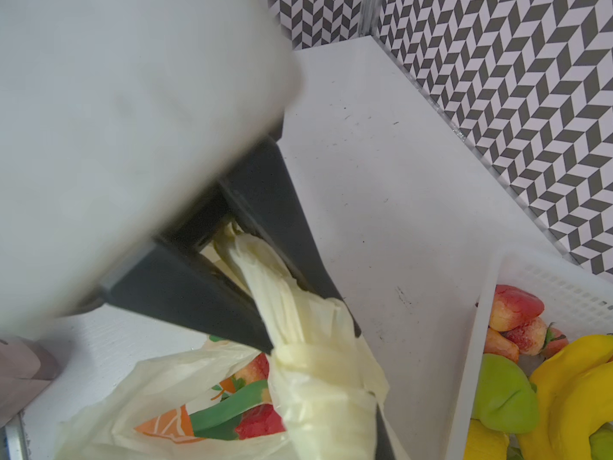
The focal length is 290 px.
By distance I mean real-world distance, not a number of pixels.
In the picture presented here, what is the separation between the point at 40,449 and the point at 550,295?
1.843ft

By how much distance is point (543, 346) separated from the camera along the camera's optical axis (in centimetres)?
30.5

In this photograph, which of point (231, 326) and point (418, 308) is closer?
point (231, 326)

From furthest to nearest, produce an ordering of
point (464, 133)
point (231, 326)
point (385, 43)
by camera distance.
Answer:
point (385, 43) > point (464, 133) > point (231, 326)

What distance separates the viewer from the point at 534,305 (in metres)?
0.30

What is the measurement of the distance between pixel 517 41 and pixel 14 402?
0.75 metres

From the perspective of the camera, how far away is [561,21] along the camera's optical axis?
1.205 ft

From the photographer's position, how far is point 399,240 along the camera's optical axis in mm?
433

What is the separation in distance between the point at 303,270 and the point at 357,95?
0.59 meters

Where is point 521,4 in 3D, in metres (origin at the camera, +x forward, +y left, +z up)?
(0.406, -0.316, 0.310)

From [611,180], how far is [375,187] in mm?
332

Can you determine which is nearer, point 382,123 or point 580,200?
point 580,200

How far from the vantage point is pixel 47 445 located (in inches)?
11.97

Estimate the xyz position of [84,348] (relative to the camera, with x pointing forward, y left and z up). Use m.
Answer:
(0.347, 0.242, -0.124)

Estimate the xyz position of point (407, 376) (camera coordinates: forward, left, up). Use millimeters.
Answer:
(334, -126, -171)

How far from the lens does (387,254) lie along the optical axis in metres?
0.42

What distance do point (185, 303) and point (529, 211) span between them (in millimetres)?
589

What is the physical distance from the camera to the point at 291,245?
8.9 cm

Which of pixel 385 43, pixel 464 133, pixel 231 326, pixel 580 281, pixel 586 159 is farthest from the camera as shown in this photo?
pixel 385 43

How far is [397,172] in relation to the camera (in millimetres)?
503

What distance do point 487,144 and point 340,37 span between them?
1.413 feet

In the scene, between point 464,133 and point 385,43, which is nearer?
point 464,133

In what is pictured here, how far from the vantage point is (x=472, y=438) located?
0.25 meters
